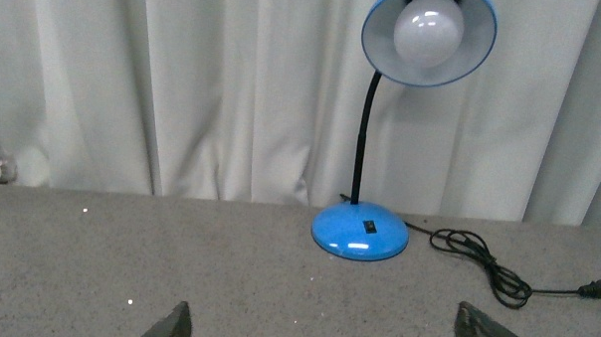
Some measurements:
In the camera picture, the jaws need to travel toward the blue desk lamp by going up.
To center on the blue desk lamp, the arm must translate right.
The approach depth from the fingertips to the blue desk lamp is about 31.3 cm.
